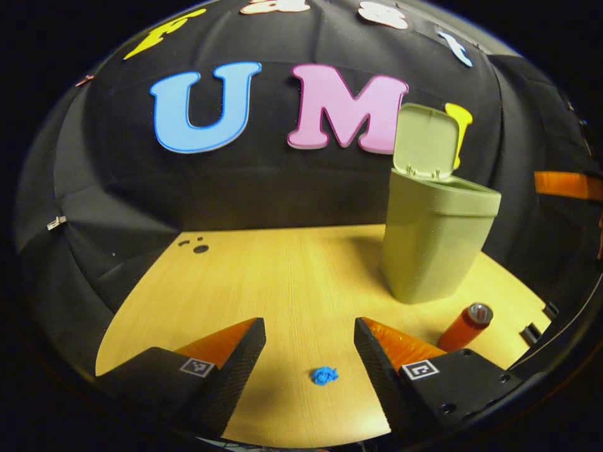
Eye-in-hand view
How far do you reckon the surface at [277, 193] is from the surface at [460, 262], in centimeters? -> About 53.3 cm.
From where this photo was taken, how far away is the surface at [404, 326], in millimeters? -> Close to 305 mm.
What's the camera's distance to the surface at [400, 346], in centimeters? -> I'd say 8.6 cm.
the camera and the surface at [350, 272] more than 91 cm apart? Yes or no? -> No.
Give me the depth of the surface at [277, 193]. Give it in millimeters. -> Its depth is about 611 mm.
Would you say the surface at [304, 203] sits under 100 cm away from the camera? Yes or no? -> Yes.
